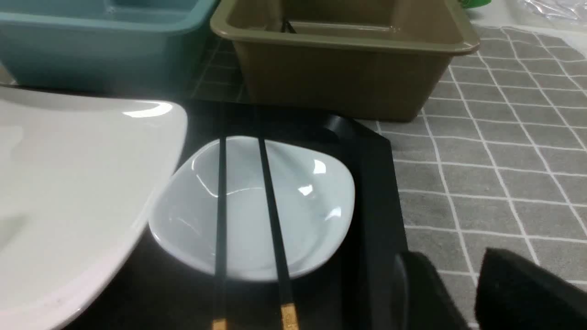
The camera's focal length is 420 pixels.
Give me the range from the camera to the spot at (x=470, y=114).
42.9 centimeters.
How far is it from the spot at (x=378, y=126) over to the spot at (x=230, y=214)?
18.2 centimeters.
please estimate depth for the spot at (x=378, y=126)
40.8 centimeters.
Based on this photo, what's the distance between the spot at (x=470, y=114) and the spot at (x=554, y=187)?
11.4 centimeters.
